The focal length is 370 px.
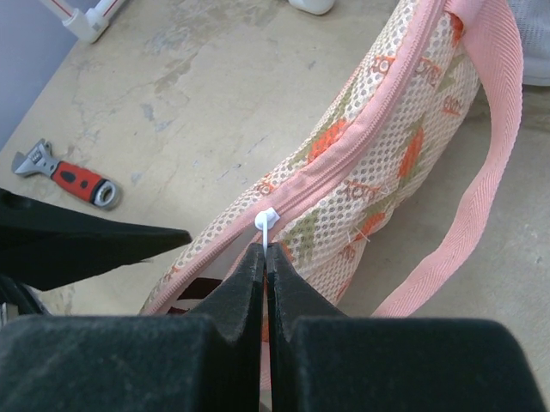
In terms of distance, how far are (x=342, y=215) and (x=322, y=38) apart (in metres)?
0.287

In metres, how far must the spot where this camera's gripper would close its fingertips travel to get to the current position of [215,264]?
0.026

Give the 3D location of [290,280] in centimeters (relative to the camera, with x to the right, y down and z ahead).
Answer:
(0.4, 2.0, 10.2)

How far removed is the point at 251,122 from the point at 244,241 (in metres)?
0.252

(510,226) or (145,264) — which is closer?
(510,226)

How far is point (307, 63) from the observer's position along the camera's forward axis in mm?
381

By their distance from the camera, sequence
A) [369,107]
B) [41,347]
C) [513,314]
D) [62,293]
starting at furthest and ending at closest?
[62,293] → [513,314] → [369,107] → [41,347]

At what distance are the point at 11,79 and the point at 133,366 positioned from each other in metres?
0.760

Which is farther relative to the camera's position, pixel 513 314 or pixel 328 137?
pixel 513 314

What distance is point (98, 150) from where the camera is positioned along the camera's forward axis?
0.484 metres

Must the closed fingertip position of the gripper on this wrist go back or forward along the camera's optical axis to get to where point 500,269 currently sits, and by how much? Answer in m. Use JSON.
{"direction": "forward", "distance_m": 0.092}

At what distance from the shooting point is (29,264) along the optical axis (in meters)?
0.151

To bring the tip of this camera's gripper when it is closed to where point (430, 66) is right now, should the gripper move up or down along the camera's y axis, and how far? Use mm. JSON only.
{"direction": "up", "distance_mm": 75}

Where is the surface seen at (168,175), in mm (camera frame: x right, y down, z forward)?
(-118, -33, 408)

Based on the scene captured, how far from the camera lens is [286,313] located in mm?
78

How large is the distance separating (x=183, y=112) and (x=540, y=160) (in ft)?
1.147

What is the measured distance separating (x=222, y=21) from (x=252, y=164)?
22.5 cm

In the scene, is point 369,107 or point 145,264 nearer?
point 369,107

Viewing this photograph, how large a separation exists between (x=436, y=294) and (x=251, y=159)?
20.4cm

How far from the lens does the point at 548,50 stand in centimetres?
22.6

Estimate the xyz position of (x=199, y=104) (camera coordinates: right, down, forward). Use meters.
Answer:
(-0.087, -0.117, 0.429)

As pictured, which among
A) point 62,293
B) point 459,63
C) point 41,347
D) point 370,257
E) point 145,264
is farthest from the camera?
point 62,293

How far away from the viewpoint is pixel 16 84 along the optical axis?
2.045ft

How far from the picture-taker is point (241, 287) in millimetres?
95

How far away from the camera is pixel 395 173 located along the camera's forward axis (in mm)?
169

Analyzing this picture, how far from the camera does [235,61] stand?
0.431 m

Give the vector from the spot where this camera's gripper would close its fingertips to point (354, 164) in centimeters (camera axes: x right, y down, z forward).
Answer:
(3.7, -3.5, 0.5)
